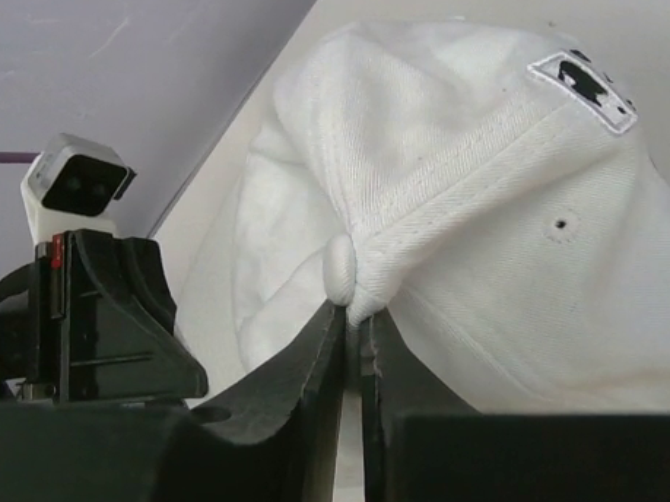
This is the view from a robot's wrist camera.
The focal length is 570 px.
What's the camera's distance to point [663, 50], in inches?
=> 16.4 inches
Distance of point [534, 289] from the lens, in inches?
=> 6.5 inches
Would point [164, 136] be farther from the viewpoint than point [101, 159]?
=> Yes
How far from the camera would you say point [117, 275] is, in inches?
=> 13.5 inches
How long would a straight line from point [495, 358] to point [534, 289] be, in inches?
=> 0.9 inches
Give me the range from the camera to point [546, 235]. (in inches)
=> 6.4 inches
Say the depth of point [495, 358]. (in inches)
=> 6.5 inches
